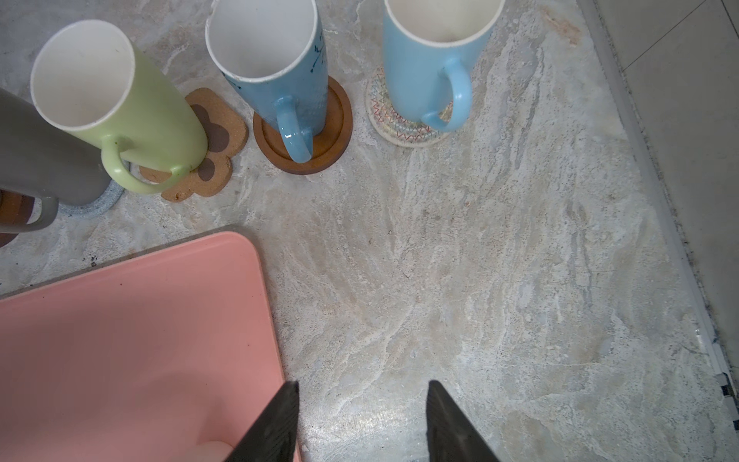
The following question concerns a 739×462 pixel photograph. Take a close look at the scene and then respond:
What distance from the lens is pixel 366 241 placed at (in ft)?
0.894

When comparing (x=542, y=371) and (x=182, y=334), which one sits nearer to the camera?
(x=542, y=371)

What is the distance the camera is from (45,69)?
7.83 inches

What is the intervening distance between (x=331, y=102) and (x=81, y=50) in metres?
0.205

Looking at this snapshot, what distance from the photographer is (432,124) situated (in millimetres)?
245

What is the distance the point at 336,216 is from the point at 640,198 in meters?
0.305

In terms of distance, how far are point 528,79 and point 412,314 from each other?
267 mm

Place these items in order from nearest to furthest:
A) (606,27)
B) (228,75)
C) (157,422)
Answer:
(228,75) < (157,422) < (606,27)

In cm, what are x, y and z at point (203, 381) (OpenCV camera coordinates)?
(-15.6, 12.7, 26.6)

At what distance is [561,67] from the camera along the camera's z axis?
10.98 inches

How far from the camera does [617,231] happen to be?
255mm

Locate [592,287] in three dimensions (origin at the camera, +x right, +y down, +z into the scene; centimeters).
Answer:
(23.0, 3.5, 25.1)

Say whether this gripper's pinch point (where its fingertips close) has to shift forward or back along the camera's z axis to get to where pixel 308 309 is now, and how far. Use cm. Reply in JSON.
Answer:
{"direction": "forward", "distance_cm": 17.4}

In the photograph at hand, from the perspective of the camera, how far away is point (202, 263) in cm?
28.0

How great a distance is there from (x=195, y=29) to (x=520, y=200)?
424 mm

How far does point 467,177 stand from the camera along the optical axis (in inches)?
10.73

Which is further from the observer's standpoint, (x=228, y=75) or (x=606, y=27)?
(x=606, y=27)

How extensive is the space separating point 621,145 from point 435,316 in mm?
252

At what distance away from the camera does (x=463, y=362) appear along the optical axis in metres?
0.252

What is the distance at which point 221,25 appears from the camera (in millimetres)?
192

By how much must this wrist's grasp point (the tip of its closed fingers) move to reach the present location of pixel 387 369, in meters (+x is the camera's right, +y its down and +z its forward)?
(0.032, 0.061, 0.162)

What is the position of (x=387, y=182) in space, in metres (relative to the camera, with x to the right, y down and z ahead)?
(0.034, -0.066, 0.278)

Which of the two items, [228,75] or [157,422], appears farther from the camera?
[157,422]

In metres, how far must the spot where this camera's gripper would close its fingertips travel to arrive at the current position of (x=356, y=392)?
0.181

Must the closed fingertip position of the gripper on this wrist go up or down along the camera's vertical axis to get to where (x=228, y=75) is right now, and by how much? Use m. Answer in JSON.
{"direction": "up", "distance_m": 0.164}

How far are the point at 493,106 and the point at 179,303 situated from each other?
15.36 inches

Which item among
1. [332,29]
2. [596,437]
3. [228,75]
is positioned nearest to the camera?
[228,75]
